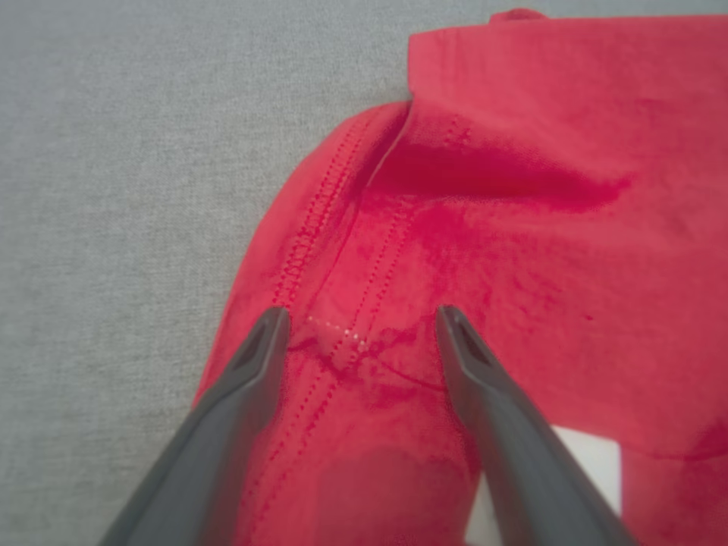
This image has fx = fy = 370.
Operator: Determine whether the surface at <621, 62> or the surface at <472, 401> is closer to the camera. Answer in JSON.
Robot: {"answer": "surface at <472, 401>"}
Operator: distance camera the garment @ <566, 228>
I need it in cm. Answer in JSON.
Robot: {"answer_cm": 11.0}
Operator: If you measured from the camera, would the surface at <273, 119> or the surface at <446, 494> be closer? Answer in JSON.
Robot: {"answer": "surface at <446, 494>"}
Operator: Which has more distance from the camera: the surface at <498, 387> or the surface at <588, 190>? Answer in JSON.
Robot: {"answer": "surface at <588, 190>"}
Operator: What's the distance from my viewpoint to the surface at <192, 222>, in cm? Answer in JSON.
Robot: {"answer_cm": 12.5}
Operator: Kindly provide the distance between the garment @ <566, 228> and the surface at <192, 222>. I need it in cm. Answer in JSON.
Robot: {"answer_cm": 11.8}
